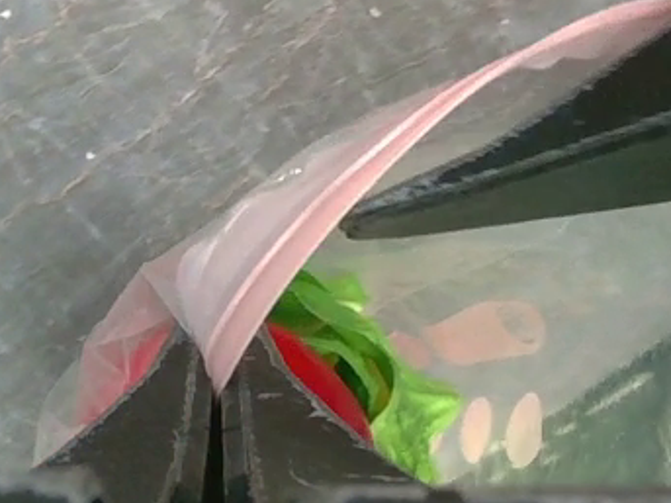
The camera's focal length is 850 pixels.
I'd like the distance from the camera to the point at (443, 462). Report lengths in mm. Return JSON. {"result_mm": 416}
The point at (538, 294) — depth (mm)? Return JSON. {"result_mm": 455}
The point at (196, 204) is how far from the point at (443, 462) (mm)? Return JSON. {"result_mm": 170}
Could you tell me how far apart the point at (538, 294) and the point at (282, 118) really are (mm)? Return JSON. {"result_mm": 162}
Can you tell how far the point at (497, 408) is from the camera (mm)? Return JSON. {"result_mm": 434}
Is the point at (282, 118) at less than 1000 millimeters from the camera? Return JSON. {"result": true}
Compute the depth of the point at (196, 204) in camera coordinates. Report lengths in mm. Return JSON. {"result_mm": 386}
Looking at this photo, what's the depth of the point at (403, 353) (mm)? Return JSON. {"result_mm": 416}
